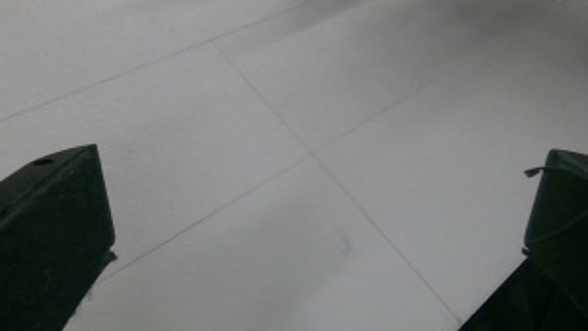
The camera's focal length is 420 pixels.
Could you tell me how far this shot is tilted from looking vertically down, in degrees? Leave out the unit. 34
